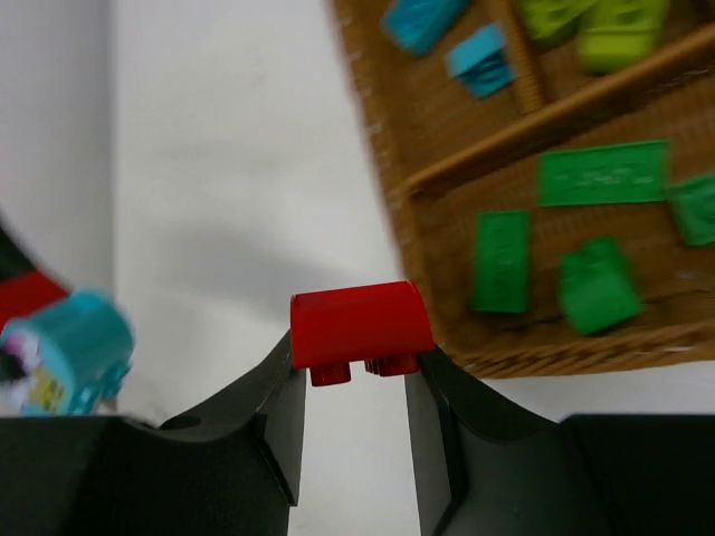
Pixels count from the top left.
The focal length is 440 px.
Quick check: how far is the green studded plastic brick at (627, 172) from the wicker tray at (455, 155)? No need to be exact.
A string stretched from the green studded plastic brick at (627, 172) to the wicker tray at (455, 155) would measure 91 mm.
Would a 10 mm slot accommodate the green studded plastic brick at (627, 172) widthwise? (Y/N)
N
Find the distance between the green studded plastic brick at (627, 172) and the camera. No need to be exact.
By my estimate, the green studded plastic brick at (627, 172) is 232 mm from the camera.
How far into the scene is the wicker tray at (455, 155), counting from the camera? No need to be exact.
The wicker tray at (455, 155) is at a depth of 253 mm.
